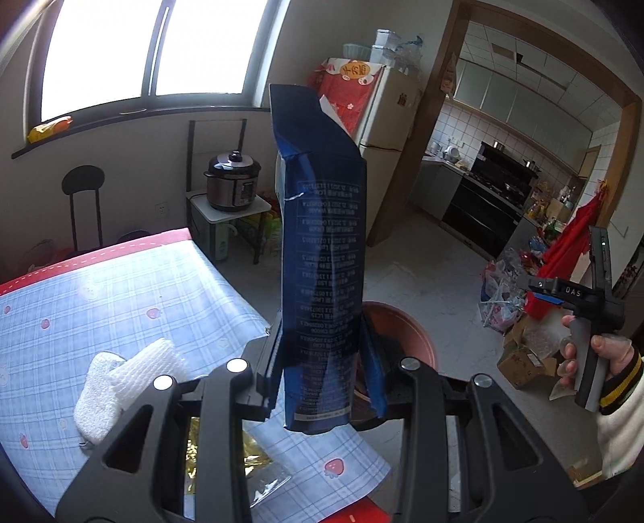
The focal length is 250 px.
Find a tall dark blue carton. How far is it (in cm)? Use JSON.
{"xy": [322, 250], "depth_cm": 9.3}
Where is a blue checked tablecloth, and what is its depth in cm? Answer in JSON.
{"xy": [121, 298], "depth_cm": 34.5}
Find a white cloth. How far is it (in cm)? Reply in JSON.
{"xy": [125, 378], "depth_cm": 19.6}
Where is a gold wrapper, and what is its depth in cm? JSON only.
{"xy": [253, 453], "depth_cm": 21.7}
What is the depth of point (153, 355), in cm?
25.0
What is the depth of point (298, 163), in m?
0.088
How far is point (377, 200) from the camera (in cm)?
175.5
